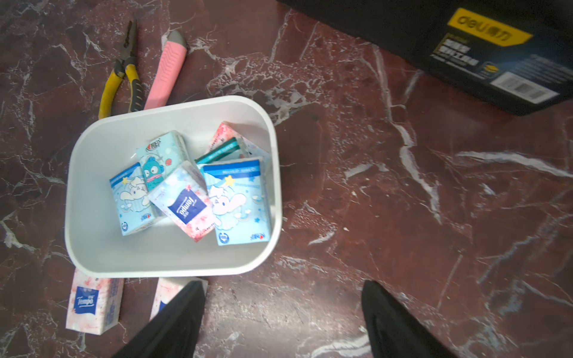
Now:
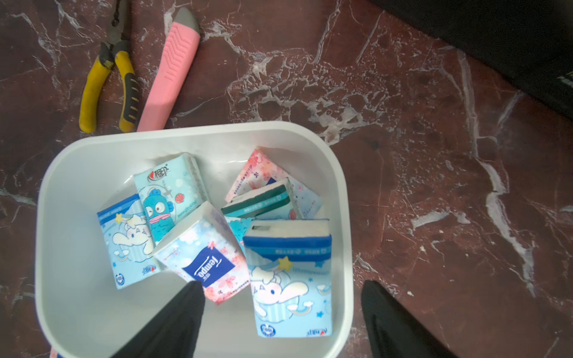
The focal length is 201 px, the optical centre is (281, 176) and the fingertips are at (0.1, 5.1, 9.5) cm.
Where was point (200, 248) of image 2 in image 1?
[180, 190]
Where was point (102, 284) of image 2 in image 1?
[112, 232]
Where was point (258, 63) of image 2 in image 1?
[229, 66]
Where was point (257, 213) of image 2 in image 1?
[217, 158]
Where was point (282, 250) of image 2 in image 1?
[227, 171]
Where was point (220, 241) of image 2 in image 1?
[194, 185]
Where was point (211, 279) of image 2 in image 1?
[189, 216]
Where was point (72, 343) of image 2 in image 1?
[91, 265]
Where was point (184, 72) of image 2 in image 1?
[175, 76]
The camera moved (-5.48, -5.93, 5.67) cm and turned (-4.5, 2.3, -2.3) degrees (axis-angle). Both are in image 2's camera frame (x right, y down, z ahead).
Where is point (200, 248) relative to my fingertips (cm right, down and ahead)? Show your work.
In image 1: (180, 190)
Lens distortion: small
With the camera's turn undone = (180, 190) rotated by (4.5, -2.3, 2.3) degrees = (170, 170)
Shift in y = 170 - 248 = -78 px
Pixels from centre = 170 - 176 = -6 px
Depth = (focal length * move down - pixels from centre * move ahead) / shift = (201 * (-5.93) - (-6) * 5.67) / (-78) = (-1191.93 - (-34.02)) / (-78) = -1157.91 / (-78) = 14.8 cm
Right of the camera: about -6.0 cm
Down from the camera: about 5.0 cm
From the fingertips = (right, down, depth) - fingertips = (-6.0, 5.0, 14.8) - (0.1, 5.1, 9.5) = (-6.1, -0.1, 5.3) cm
Between the fingers? no
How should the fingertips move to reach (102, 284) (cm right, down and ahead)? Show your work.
In image 1: (112, 232)
Lens distortion: small
With the camera's turn undone = (112, 232) rotated by (4.5, -2.3, 2.3) degrees = (99, 210)
Shift in y = 210 - 284 = -74 px
Pixels from centre = 210 - 176 = 34 px
Depth = (focal length * move down - pixels from centre * move ahead) / shift = (201 * (-5.93) - 34 * 5.67) / (-74) = (-1191.93 - 192.78) / (-74) = -1384.71 / (-74) = 18.7 cm
Right of the camera: about -16.6 cm
Down from the camera: about 9.3 cm
From the fingertips = (right, down, depth) - fingertips = (-16.6, 9.3, 18.7) - (0.1, 5.1, 9.5) = (-16.7, 4.2, 9.2) cm
Between the fingers? no
